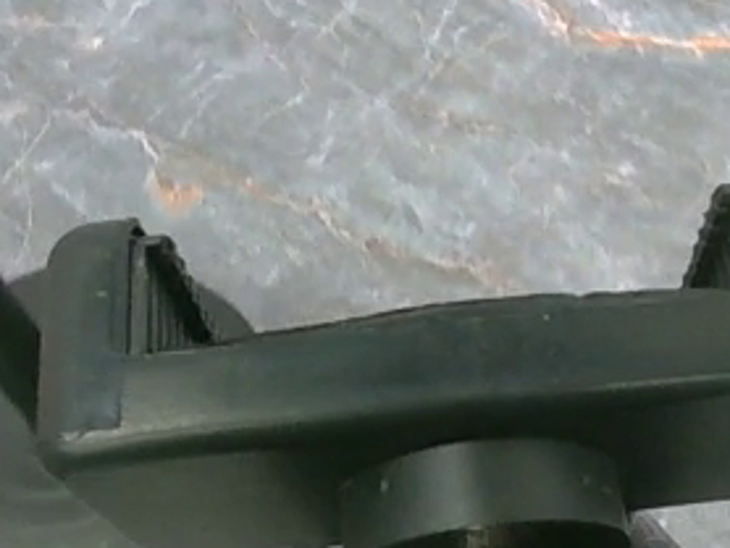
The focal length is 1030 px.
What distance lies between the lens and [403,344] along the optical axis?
86 mm

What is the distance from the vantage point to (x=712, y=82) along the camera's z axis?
0.361 m

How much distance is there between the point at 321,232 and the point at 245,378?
255 millimetres

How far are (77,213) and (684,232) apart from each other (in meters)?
0.197

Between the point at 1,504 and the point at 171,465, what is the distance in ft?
0.695

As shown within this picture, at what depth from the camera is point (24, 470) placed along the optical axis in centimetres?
28.2

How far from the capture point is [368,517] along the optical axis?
8.9 centimetres

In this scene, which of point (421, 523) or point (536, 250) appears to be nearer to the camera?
point (421, 523)

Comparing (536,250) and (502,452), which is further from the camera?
(536,250)

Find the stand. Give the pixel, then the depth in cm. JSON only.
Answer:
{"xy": [463, 381], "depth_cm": 8.3}

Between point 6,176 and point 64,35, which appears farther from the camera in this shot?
point 64,35

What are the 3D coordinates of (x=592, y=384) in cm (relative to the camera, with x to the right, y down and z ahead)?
(1.8, 0.9, 8.2)

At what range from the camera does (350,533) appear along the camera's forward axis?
9.1cm

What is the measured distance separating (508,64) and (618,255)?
0.301 feet

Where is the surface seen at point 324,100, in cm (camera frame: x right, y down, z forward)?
(-1.3, -5.9, 37.4)

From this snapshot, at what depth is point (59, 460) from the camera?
3.40 inches

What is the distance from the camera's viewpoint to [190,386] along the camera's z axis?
0.087m

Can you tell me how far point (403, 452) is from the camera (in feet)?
0.286
